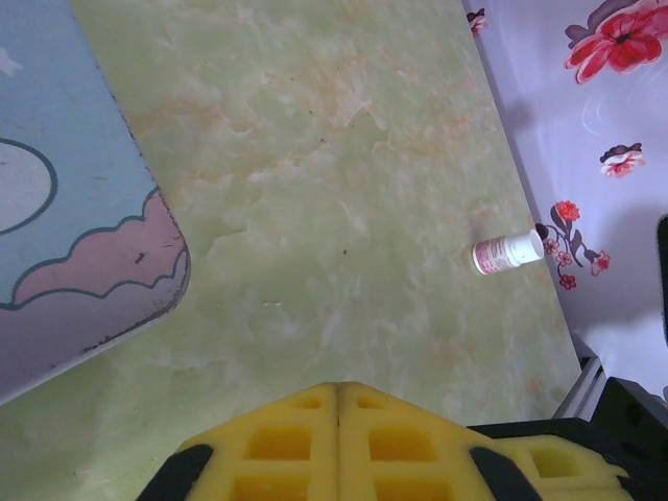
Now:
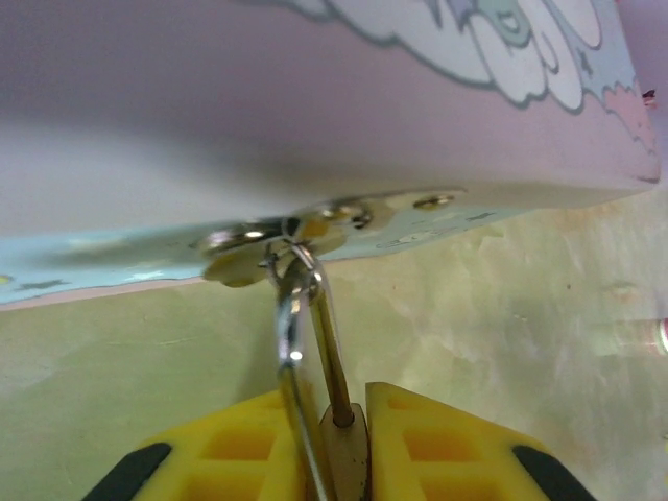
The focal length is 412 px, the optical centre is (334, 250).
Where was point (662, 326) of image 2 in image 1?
[474, 250]
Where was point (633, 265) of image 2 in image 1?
[441, 202]
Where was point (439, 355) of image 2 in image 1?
[151, 376]
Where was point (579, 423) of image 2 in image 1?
[356, 376]
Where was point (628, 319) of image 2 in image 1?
[431, 258]
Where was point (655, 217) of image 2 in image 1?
[478, 144]
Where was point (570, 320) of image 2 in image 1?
[345, 285]
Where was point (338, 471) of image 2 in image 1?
out of view
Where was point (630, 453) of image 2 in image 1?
[424, 380]
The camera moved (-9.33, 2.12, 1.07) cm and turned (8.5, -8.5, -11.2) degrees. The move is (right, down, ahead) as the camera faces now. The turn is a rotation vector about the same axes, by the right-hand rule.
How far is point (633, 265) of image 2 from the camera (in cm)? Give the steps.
Match in image 1: (441, 202)
Lens distortion: small
Without the rotation = (441, 202) rotated by (-8.5, 8.5, 11.2) degrees = (510, 291)
Disparity in x = 510 − 633 = -123 px
Pixels from centre = 510 − 334 = 176 px
Depth = (focal length × move right − pixels from centre × move ahead) ÷ disparity = (412 × (-9.33) − 176 × 1.07) ÷ (-123) = (-3843.96 − 188.32) ÷ (-123) = -4032.28 ÷ (-123) = 32.8 cm
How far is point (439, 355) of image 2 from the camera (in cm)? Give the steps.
Match in image 1: (151, 376)
Lens distortion: small
Without the rotation = (151, 376) rotated by (-8.5, 8.5, 11.2) degrees = (187, 404)
Disparity in x = 187 − 439 = -252 px
Pixels from centre = 187 − 334 = -147 px
Depth = (focal length × move right − pixels from centre × move ahead) ÷ disparity = (412 × (-9.33) − (-147) × 1.07) ÷ (-252) = (-3843.96 − (-157.29)) ÷ (-252) = -3686.67 ÷ (-252) = 14.6 cm
